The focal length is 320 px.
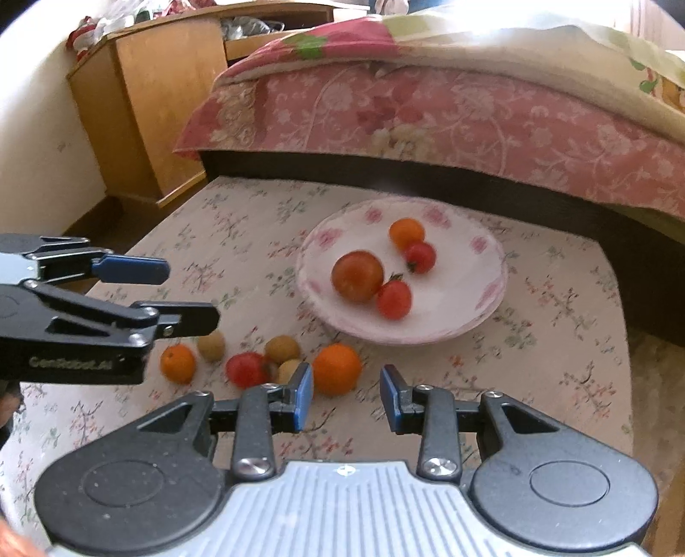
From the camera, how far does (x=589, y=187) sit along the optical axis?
0.742ft

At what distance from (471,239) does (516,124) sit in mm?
126

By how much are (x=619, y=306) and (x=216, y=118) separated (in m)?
0.521

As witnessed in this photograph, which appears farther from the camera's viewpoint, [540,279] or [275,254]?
[275,254]

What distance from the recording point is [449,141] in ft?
0.907

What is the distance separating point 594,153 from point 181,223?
1.522 feet

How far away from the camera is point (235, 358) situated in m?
0.197

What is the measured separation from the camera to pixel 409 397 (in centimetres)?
9.9

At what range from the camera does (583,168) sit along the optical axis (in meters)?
0.221

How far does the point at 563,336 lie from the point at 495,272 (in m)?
0.075

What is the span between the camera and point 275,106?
34.1 centimetres

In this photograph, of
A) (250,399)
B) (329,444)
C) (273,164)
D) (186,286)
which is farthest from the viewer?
(273,164)

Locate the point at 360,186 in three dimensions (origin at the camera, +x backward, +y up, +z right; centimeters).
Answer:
(-35.5, 12.9, 1.6)

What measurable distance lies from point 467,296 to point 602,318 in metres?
0.129

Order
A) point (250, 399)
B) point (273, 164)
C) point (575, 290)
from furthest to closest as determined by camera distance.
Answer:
point (273, 164)
point (575, 290)
point (250, 399)

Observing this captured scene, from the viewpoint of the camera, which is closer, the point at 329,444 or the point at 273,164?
the point at 329,444

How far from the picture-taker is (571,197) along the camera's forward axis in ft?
0.807

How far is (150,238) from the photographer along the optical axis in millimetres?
341

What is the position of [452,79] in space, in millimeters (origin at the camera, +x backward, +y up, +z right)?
(-247, 215, 104)

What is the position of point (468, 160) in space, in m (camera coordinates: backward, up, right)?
(-0.278, 0.135, 0.120)

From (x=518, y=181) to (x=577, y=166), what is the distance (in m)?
0.066

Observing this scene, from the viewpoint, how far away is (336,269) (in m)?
0.228

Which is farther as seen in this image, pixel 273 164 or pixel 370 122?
pixel 273 164
